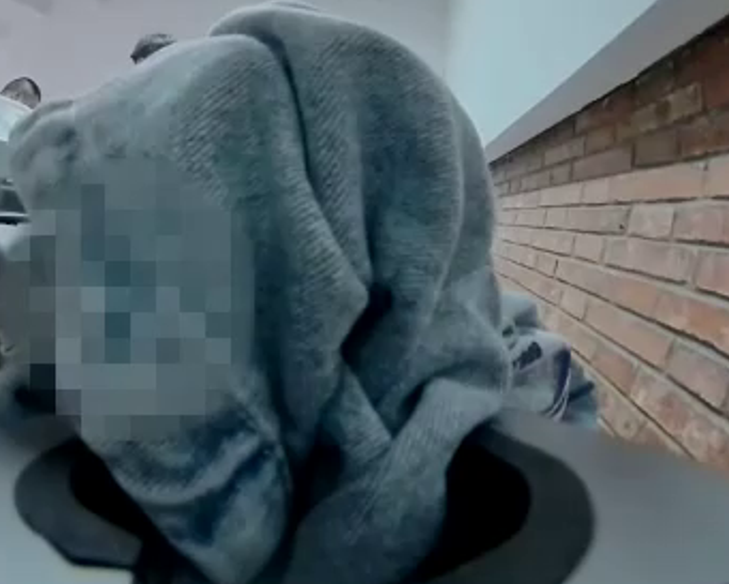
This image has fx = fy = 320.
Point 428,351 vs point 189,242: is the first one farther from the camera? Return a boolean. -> true
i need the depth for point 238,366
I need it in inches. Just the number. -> 3.0
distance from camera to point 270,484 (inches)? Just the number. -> 3.1
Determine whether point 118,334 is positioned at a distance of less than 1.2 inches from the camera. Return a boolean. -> false
